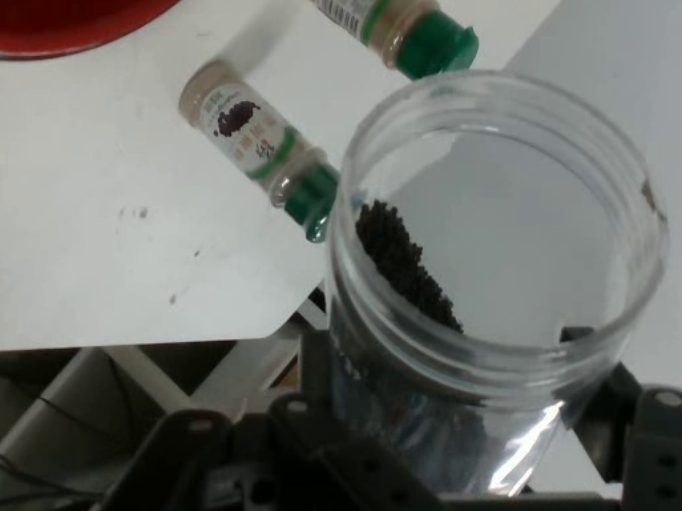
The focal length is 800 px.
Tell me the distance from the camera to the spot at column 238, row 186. I'd estimate 53.7 cm.
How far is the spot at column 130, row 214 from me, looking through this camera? 45.5 cm from the camera.
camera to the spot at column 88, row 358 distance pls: Around 128.3 cm.
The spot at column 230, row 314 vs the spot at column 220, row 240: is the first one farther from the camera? Yes.
